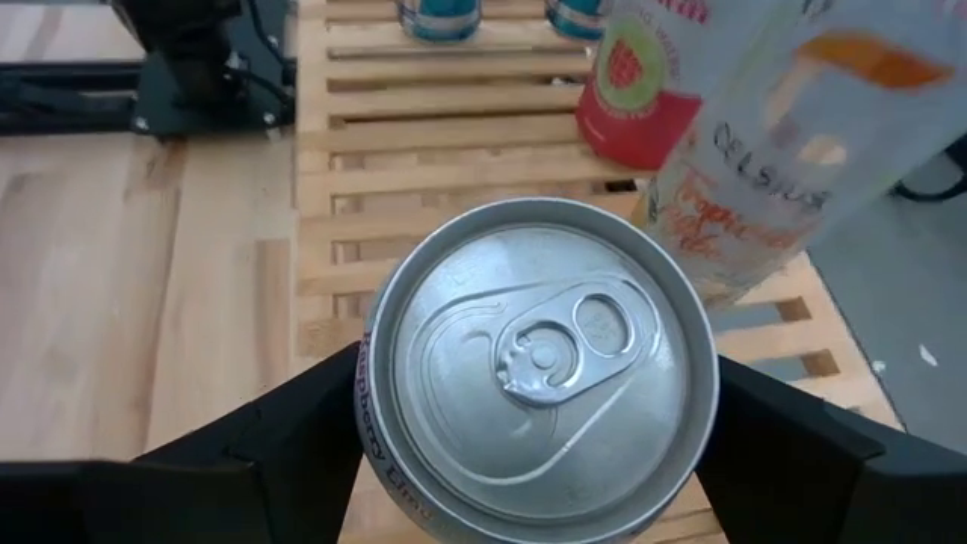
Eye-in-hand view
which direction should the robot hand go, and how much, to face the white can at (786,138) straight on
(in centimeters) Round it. 7cm right, 4cm up
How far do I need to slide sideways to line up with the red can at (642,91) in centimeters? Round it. 6cm right
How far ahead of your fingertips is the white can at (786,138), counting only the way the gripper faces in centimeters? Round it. 3cm
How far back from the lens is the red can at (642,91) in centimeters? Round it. 22cm
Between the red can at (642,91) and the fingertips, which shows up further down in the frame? the fingertips
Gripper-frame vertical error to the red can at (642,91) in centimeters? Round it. 6cm up
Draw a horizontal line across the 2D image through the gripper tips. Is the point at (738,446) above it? no
